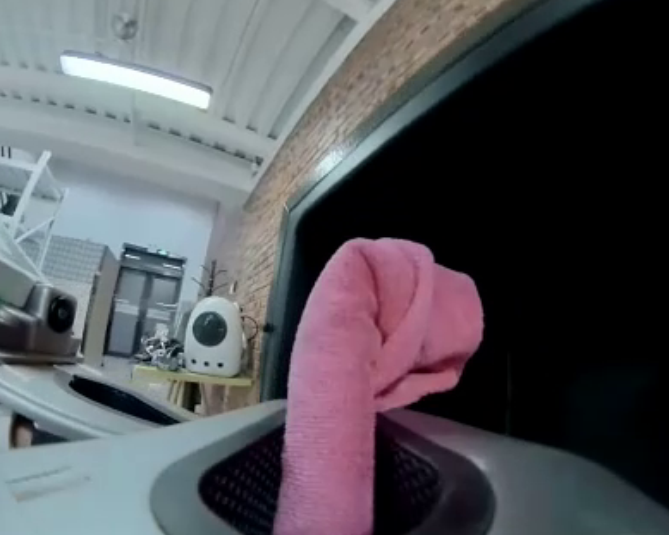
In this photo, of point 329,341 and point 143,133, the more distant one is point 143,133.
Ranking point 372,67 and point 207,55 by depth, the farther comes out as point 207,55.
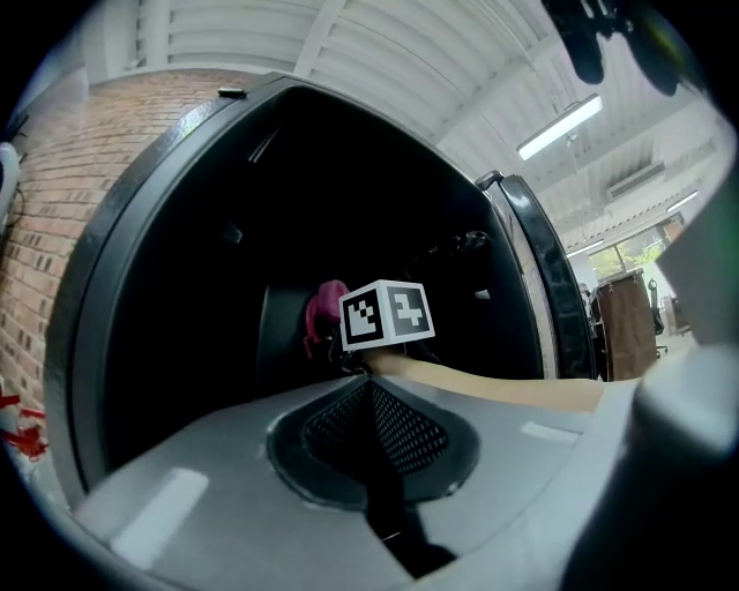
In this photo, of point 373,352 and point 389,314, the more distant one is point 373,352.
Ranking point 271,351 and point 385,335 by depth, the farther comes out as point 271,351.
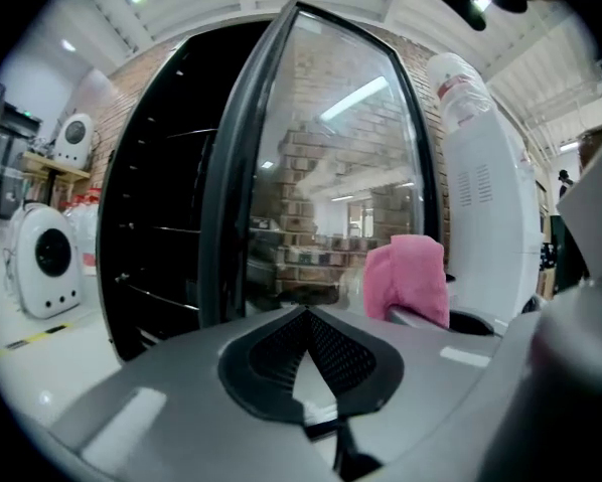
In this photo, of point 427,145 and point 441,303, the more distant one is point 427,145.
Ranking point 273,335 and point 314,318 by depth, the farther comes out as point 314,318.
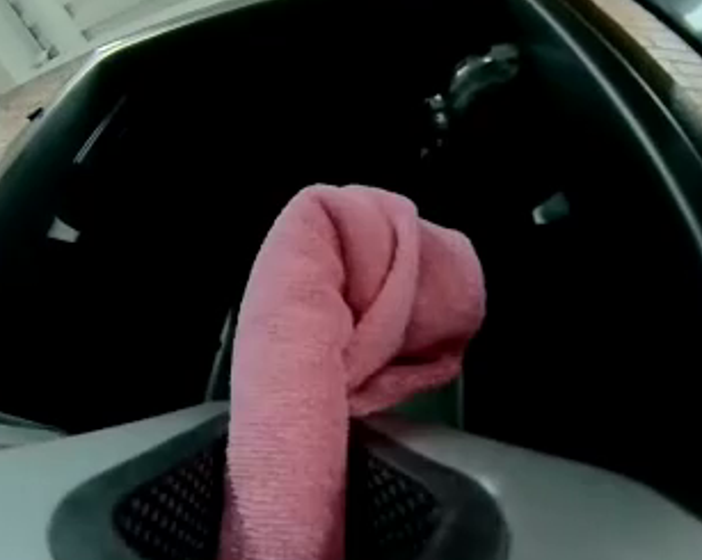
In this photo, of point 49,216 and point 120,14, the more distant one is point 120,14.
Ranking point 277,318 and point 277,5 by depth, the farther comes out as point 277,5.
